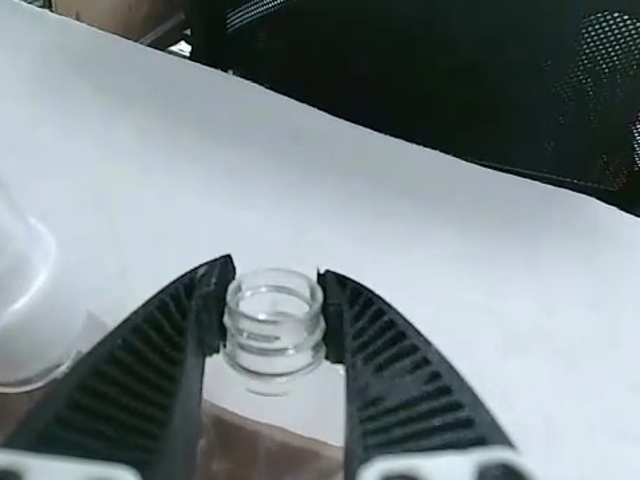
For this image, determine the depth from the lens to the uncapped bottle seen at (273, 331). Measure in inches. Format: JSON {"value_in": 5.1}
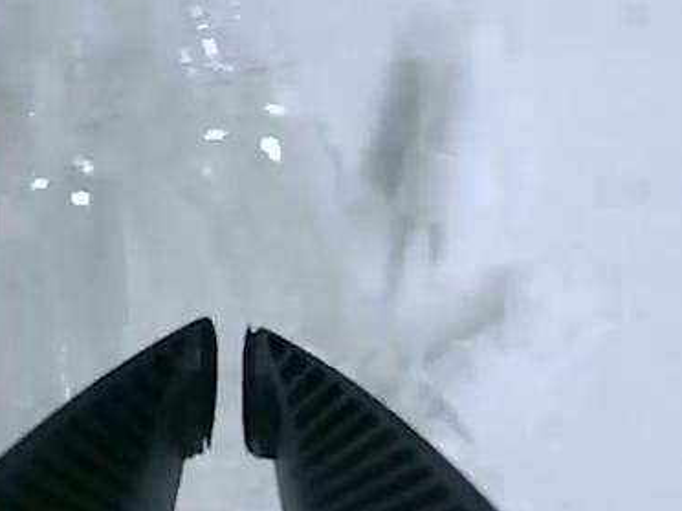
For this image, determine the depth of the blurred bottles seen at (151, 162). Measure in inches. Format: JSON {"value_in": 8.3}
